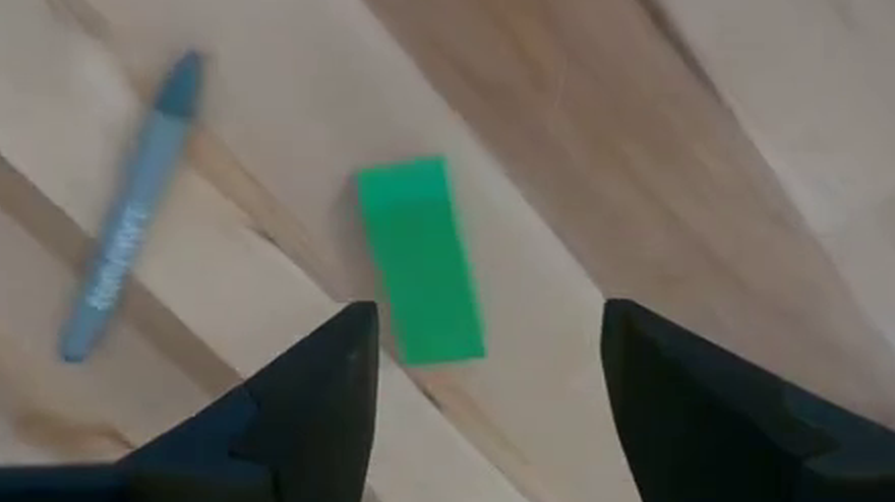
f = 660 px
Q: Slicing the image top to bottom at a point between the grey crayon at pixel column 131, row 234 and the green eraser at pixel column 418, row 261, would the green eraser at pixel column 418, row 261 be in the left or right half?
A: right
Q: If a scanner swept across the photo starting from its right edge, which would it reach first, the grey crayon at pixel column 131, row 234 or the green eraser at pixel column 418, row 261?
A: the green eraser
